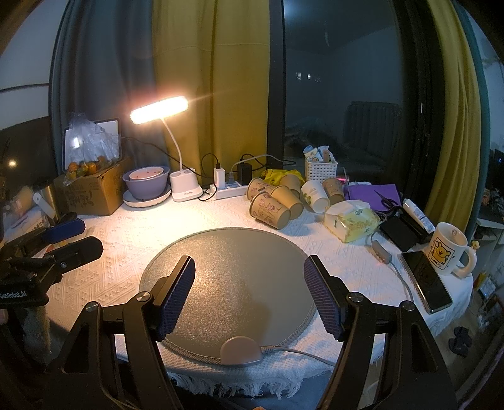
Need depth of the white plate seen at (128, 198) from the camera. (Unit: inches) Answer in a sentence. The depth is 21.4 inches.
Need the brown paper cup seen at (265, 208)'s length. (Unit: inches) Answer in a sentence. It's 3.9 inches long.
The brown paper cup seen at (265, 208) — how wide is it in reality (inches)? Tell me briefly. Looks like 2.3 inches.
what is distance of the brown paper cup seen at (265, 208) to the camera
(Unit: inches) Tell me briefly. 17.7 inches from the camera.
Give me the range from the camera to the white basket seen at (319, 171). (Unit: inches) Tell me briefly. About 22.8 inches from the camera.
